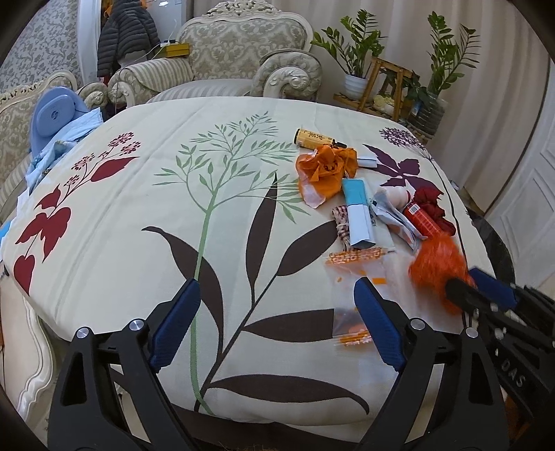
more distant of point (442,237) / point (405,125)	point (405,125)
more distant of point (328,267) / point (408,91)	point (408,91)
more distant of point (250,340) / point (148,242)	point (148,242)
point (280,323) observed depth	0.133 m
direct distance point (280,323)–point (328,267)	0.059 m
